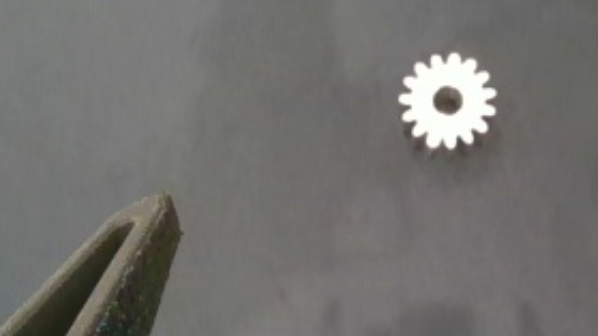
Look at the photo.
Suppose the planner flips the frame vertically. Which side, left or right, holds the silver gear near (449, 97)? right
With pixel columns counted from the left edge, is the silver gear's column minus the centre column positive or negative? positive
